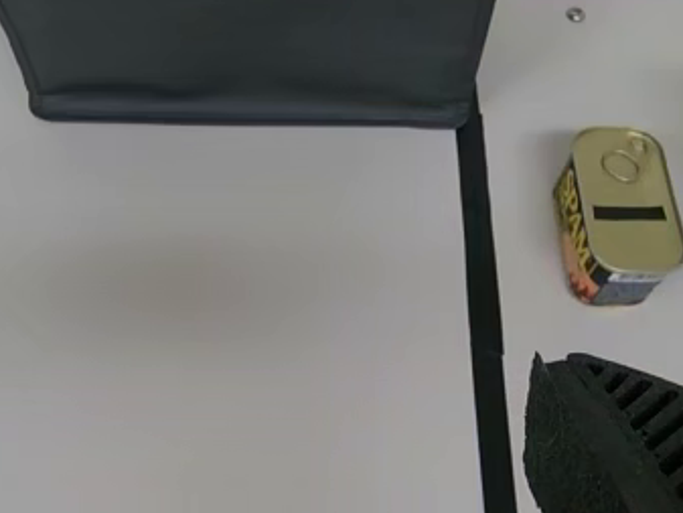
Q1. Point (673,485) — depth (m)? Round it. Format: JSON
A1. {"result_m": 0.08}

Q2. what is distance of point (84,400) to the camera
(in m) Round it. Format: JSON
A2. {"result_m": 0.45}

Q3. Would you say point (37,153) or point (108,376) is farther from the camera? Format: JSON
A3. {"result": "point (37,153)"}

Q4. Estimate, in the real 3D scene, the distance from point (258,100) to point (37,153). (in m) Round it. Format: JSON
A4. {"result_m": 0.15}

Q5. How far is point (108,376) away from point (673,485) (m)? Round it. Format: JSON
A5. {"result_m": 0.42}

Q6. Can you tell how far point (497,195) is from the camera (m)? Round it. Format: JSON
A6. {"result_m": 0.53}

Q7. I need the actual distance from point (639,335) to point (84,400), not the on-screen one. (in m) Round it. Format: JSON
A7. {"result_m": 0.33}

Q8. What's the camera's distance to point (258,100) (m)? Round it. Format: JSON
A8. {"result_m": 0.54}

